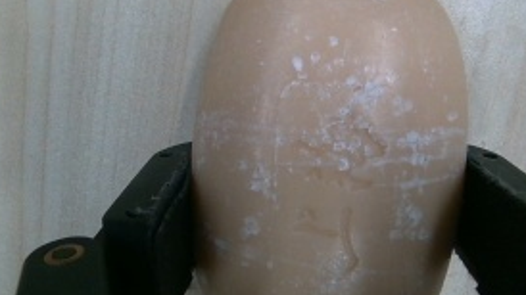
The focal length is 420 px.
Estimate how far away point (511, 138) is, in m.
0.105
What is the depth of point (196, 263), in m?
0.085
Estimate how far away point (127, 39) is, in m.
0.101
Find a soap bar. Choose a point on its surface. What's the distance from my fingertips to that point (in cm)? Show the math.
Where the fingertips would meet: pixel (321, 173), depth ≈ 11.4 cm
Soap bar: pixel (329, 140), depth ≈ 7.1 cm
Forward = object depth - fingertip depth = 7.1 - 11.4 = -4.3 cm
Right of the fingertips ≈ -0.2 cm
Down from the fingertips ≈ -0.8 cm
Distance = √(forward² + right² + down²) = √((-4.3)² + (-0.2)² + (-0.8)²) = 4.4 cm
